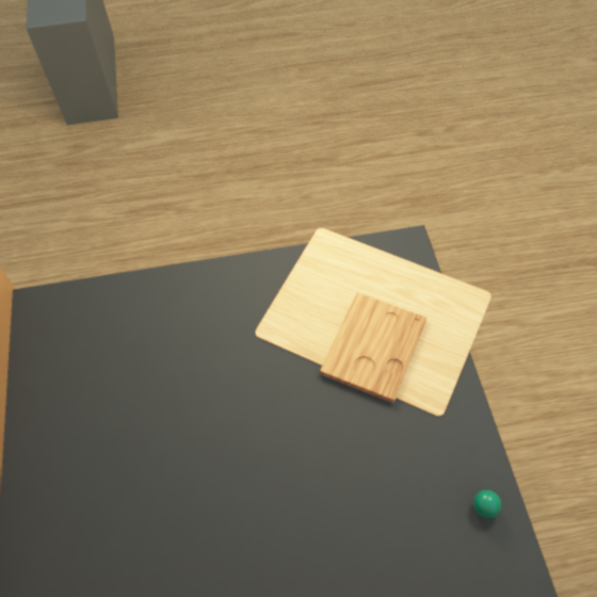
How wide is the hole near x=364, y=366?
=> 1.5 inches.
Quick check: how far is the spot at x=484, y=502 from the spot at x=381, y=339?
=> 12.4 inches.
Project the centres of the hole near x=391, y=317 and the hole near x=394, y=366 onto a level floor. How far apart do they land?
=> 3.7 inches.
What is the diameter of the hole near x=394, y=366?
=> 1.1 inches.
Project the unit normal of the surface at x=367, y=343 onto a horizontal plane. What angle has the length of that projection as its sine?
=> 0°.
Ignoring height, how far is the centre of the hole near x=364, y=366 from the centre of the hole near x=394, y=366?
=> 2.0 inches.
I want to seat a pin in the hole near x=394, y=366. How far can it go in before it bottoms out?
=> 0.2 inches.
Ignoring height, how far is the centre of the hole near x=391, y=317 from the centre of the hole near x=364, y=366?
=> 4.3 inches.
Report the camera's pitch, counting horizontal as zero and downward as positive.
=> 58°.
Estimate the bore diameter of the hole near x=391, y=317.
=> 0.9 inches.
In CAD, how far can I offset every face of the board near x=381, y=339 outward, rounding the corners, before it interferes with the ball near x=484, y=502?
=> 7.6 inches.
